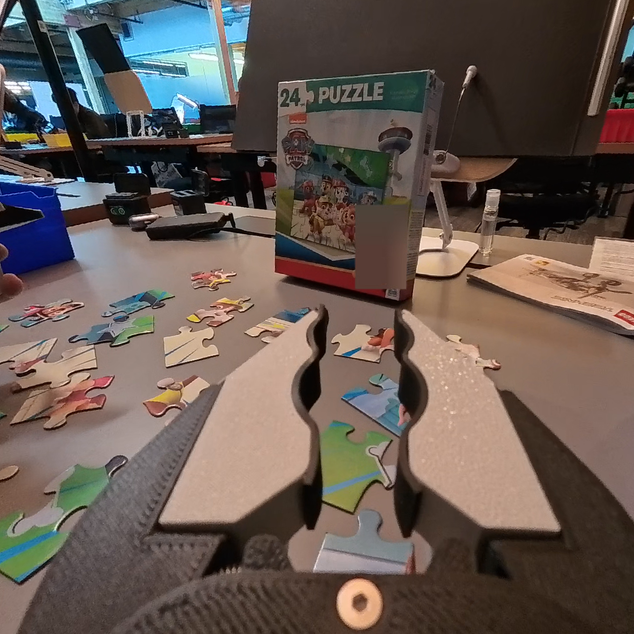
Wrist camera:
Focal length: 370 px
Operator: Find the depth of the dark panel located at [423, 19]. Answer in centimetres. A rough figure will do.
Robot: Depth: 41 centimetres.
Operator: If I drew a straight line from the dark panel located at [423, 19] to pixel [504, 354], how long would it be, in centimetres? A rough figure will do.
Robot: 37 centimetres or so.
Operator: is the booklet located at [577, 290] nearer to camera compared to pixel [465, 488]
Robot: no
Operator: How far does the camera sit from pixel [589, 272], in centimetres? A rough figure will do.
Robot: Looks like 43 centimetres.
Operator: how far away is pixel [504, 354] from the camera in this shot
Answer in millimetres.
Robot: I'd say 308 millimetres.
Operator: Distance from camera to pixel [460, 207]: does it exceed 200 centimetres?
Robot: yes
